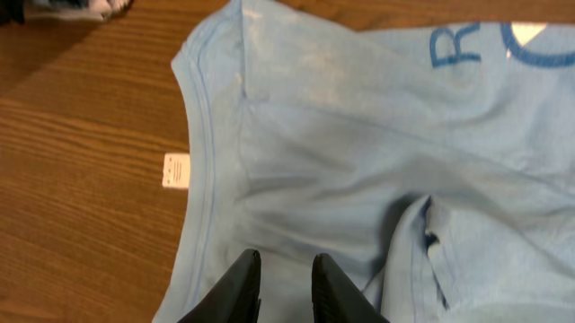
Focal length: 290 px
Sighting down the gripper, is the collar at <202, 135> within 3 centimetres of that line? Reply YES or NO.

NO.

Does the small white label at <175, 170> lie left or right of the jaws?

Left.

Along the gripper's axis, how far is the collar at <202, 135> ahead of the jaws? A rough figure will do.

Around 13 centimetres.

The small white label at <175, 170>: still ahead of the fingertips after they advance 7 centimetres in the direction they face? Reply YES or NO.

YES.

